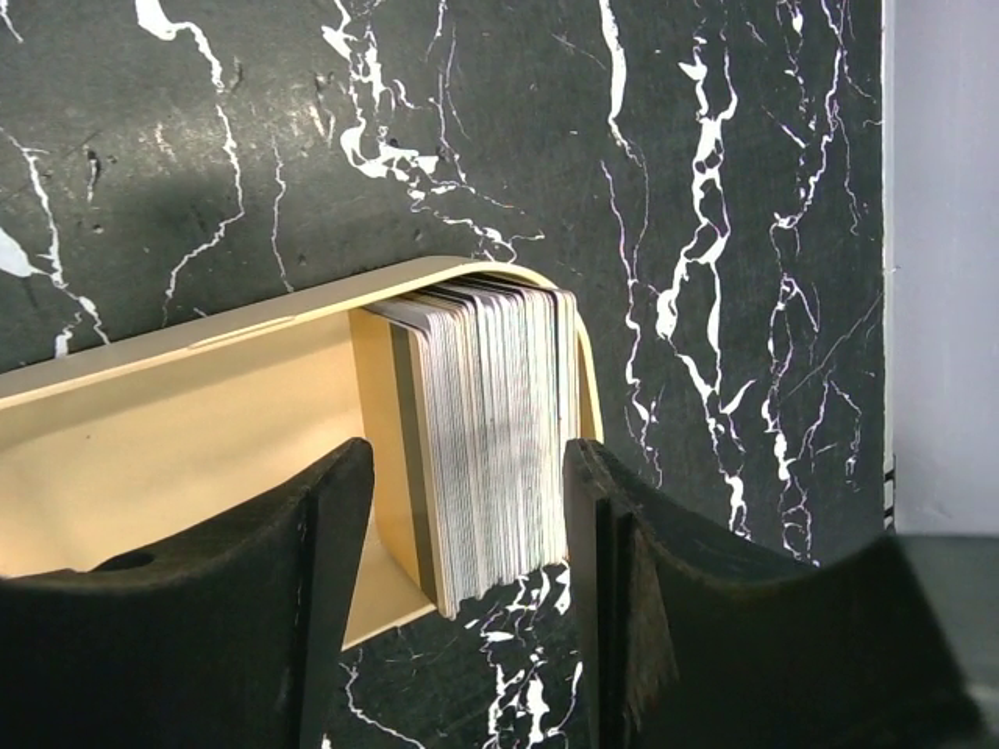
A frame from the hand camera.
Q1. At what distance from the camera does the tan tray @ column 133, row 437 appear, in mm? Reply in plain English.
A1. Roughly 178 millimetres.

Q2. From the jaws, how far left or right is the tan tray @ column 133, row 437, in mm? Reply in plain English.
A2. It comes to 99 millimetres left.

